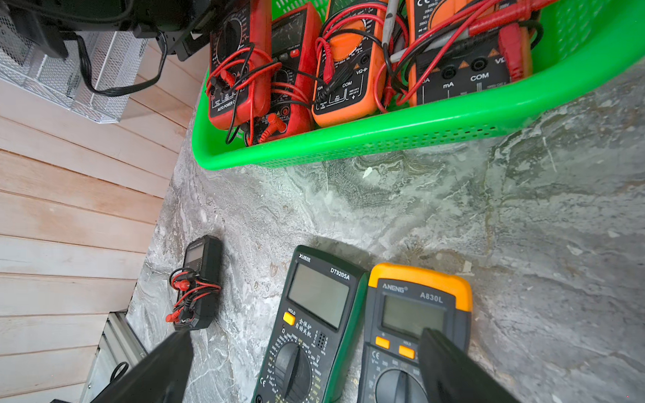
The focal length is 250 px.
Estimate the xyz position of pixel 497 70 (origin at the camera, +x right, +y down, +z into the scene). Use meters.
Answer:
(0.123, -0.086, 0.183)

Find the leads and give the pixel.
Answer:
(291,87)

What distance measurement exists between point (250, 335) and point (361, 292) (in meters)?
0.170

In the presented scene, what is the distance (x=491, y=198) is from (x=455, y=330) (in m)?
0.098

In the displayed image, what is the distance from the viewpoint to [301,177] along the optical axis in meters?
0.319

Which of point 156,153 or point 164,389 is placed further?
point 156,153

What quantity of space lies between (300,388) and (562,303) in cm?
19.8

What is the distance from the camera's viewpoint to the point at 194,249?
0.366m

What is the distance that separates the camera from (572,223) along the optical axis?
17.1 cm

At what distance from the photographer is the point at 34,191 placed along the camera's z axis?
43.5 centimetres

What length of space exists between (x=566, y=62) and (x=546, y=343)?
0.496ft

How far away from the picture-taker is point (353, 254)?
9.86 inches

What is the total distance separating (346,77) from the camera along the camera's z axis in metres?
0.249

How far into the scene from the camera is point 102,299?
0.535 metres

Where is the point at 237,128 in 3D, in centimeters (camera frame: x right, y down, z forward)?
(-10.3, -8.2, 28.9)

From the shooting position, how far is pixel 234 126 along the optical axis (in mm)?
280

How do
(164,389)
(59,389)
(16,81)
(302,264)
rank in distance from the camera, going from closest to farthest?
(164,389), (302,264), (16,81), (59,389)

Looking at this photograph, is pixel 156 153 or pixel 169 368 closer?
pixel 169 368
